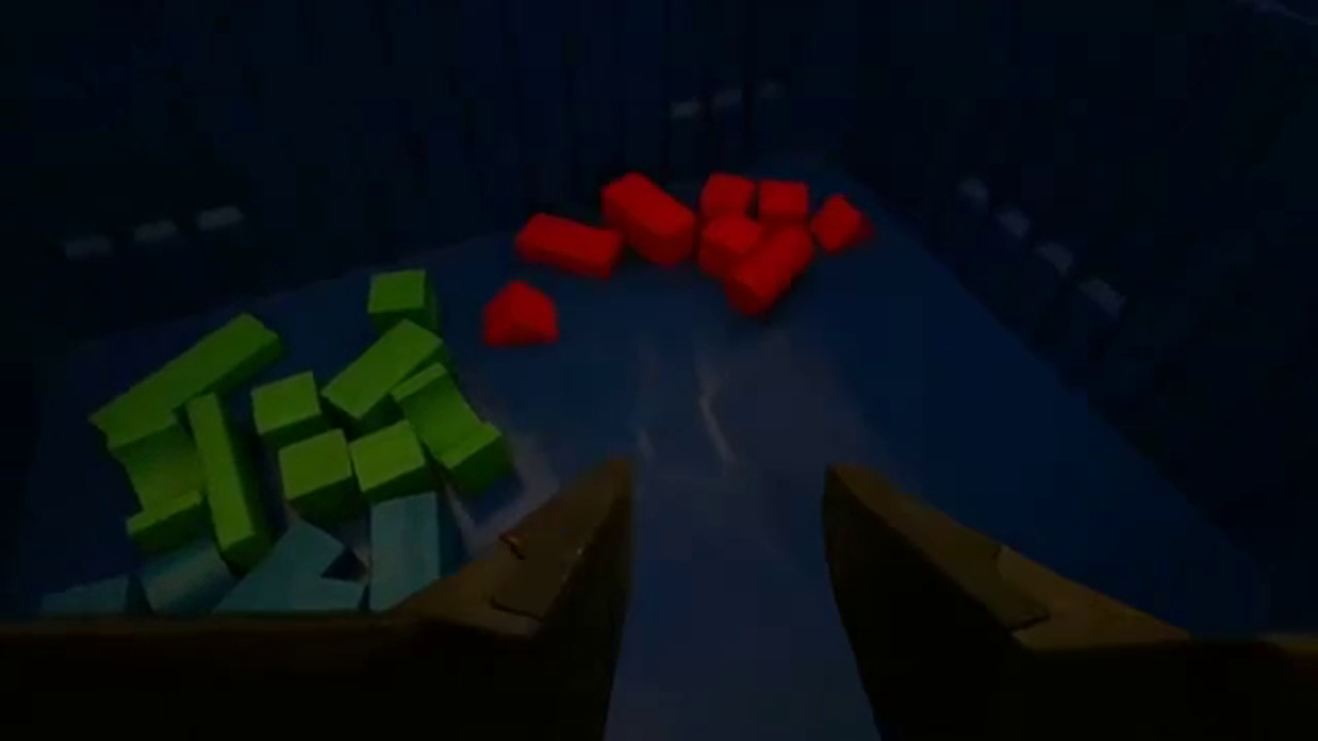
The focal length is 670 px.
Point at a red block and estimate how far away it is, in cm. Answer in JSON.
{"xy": [647, 215], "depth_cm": 41.8}
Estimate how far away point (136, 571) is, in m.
0.299
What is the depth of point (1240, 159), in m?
0.261
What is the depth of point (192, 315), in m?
0.401
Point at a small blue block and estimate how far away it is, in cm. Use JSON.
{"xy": [186, 577], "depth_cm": 27.7}
